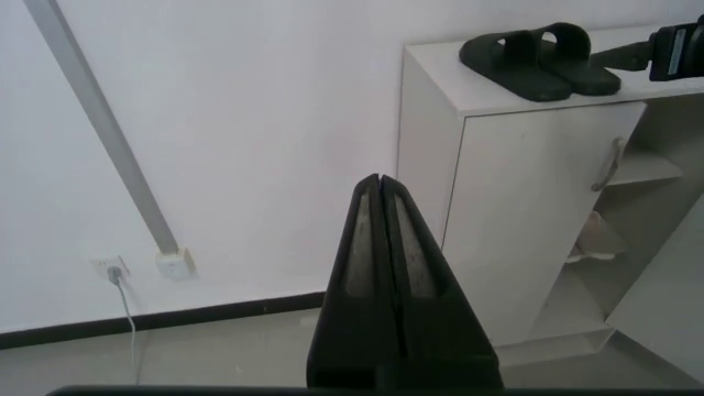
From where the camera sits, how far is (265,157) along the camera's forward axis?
2.259ft

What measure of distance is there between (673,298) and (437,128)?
0.59m

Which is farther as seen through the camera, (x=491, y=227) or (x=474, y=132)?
(x=491, y=227)

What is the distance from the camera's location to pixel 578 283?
87.2 centimetres

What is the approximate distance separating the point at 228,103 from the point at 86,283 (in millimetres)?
574

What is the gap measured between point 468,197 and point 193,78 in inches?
18.46

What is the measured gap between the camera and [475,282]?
0.60 metres

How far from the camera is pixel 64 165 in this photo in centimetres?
64.4

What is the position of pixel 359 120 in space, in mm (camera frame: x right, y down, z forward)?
(21, -153, 666)

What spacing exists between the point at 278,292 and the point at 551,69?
76.2cm

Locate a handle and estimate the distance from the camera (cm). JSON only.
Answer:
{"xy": [609, 165], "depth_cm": 46.6}

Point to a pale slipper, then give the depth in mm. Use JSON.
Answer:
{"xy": [595, 238], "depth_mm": 733}

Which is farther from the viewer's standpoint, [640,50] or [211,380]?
[211,380]

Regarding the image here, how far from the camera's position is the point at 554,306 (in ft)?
2.74

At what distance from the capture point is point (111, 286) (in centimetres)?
84.3

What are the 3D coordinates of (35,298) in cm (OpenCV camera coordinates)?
(-72.8, 22.3, 83.8)

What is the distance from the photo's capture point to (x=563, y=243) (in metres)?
0.57

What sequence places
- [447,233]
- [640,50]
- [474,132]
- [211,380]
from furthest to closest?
[211,380] → [447,233] → [474,132] → [640,50]

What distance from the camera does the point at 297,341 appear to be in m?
0.92
